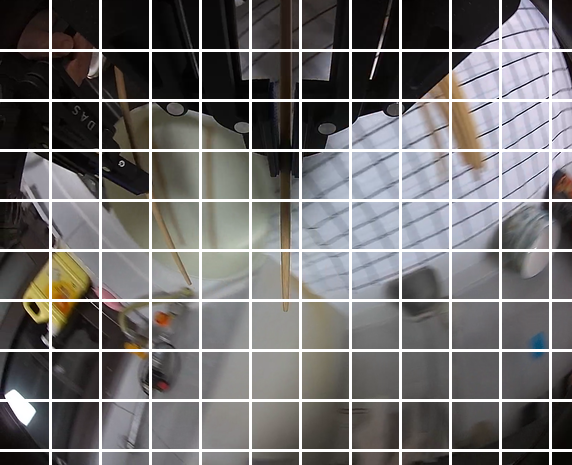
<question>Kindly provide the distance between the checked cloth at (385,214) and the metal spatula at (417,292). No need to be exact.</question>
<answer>156 mm.</answer>
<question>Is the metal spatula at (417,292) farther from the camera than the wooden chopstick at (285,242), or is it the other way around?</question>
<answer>The metal spatula.</answer>
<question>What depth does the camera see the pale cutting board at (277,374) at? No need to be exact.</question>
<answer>287 mm.</answer>
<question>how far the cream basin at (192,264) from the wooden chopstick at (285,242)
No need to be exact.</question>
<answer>265 mm.</answer>
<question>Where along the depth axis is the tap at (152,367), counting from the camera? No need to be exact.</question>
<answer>359 mm.</answer>
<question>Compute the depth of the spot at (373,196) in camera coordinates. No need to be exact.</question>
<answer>291 mm.</answer>
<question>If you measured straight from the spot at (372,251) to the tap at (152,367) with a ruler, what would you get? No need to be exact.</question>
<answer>536 mm.</answer>
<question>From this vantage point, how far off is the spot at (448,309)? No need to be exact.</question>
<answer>313 mm.</answer>
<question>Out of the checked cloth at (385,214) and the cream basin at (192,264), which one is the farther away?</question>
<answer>The cream basin.</answer>
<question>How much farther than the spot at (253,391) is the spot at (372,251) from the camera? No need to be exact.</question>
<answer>102 mm.</answer>
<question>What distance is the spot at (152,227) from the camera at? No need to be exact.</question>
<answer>366 mm.</answer>
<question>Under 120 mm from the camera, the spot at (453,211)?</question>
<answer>No.</answer>
